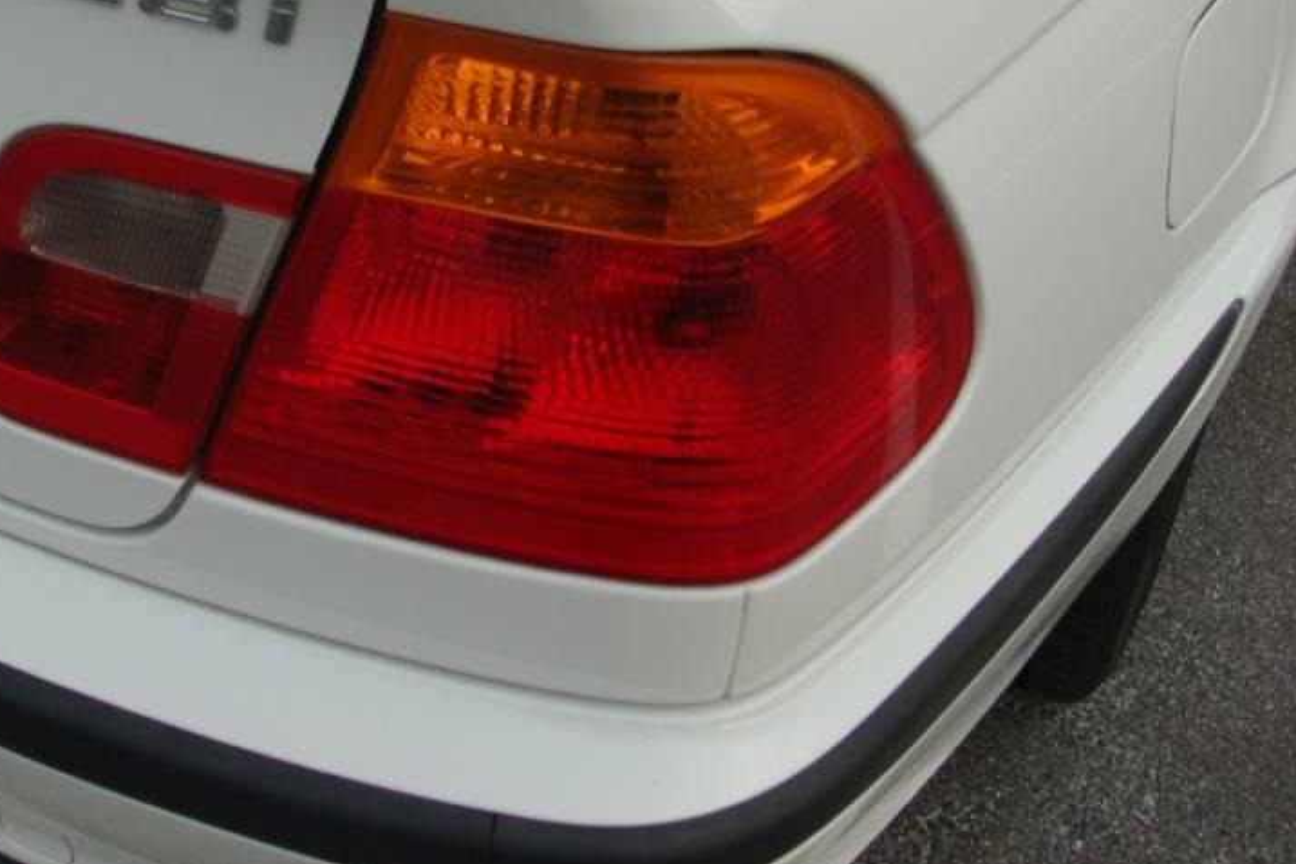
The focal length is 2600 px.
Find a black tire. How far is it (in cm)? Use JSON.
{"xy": [1108, 602], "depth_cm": 180.1}
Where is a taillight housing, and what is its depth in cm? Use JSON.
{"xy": [604, 309], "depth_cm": 117.4}
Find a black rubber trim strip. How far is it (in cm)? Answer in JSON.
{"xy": [868, 745], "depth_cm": 127.9}
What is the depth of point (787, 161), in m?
1.157
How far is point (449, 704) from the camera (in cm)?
122.4
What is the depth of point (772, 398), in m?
1.197
